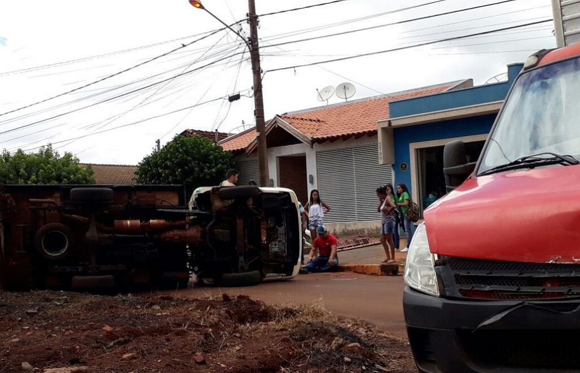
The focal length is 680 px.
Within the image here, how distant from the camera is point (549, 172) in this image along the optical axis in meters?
3.49

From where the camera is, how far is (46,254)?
367 inches

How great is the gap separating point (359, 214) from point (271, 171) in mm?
4679

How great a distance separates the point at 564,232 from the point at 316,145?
20.0 metres

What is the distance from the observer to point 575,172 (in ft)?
11.0

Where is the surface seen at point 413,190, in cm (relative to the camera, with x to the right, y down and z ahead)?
(346, 11, 1898)

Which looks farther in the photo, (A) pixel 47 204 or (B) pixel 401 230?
(B) pixel 401 230

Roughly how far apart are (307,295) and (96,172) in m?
39.6

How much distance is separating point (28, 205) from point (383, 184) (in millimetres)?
13176

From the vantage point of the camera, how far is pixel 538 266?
2959 millimetres

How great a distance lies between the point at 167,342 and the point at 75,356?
685mm

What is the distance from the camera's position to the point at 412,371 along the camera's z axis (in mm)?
4812

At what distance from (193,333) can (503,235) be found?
3.15m

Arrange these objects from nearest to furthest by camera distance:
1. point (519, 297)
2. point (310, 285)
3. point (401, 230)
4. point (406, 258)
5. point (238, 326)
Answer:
1. point (519, 297)
2. point (406, 258)
3. point (238, 326)
4. point (310, 285)
5. point (401, 230)

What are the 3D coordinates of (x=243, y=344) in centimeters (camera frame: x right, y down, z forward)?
(-36, 123, 529)

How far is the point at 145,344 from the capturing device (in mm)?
5113

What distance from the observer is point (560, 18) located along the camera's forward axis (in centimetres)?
737

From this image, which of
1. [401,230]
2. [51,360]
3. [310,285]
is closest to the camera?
[51,360]

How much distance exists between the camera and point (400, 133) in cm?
1914

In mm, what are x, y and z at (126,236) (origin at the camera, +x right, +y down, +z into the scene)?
(-2340, 722, 9719)

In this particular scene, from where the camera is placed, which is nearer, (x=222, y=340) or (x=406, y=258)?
(x=406, y=258)

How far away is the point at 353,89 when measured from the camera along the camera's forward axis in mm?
26953

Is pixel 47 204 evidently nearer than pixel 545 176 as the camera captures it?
No
